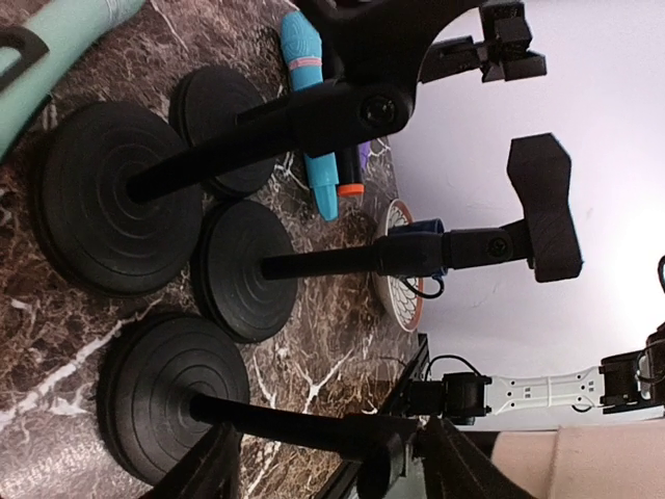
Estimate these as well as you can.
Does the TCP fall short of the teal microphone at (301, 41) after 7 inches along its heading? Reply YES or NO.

YES

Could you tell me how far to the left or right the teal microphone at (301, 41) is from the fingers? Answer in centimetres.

2.7 centimetres left

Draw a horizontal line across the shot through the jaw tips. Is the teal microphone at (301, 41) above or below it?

above

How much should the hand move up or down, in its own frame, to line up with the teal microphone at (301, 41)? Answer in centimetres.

15.5 centimetres up

